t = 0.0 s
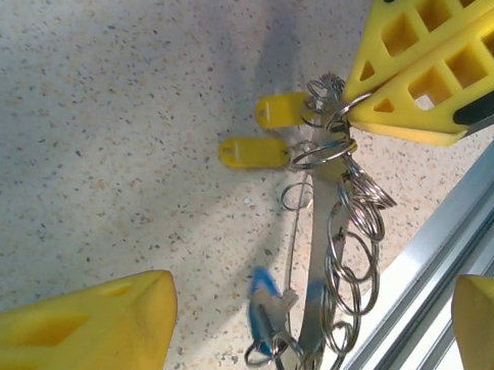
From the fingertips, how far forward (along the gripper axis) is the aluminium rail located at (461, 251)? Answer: Roughly 16.1 cm
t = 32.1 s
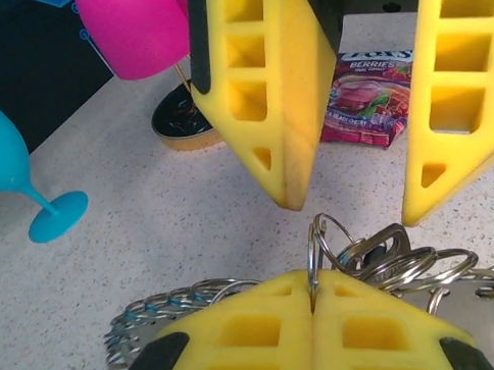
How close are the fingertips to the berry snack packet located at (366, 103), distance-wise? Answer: Roughly 33.8 cm
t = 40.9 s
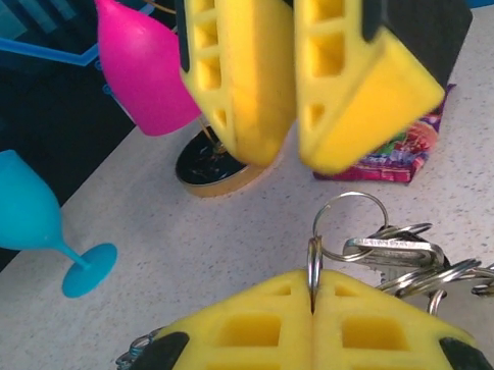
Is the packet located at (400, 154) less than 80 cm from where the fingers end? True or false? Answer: True
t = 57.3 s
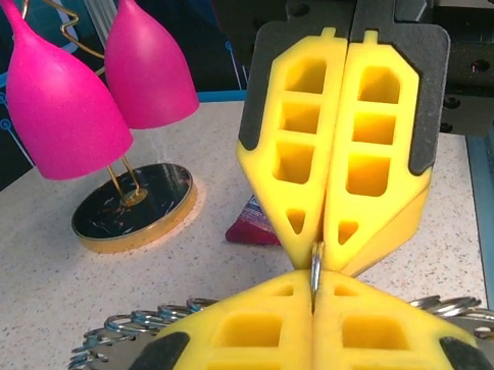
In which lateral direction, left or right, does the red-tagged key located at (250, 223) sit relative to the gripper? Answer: Left
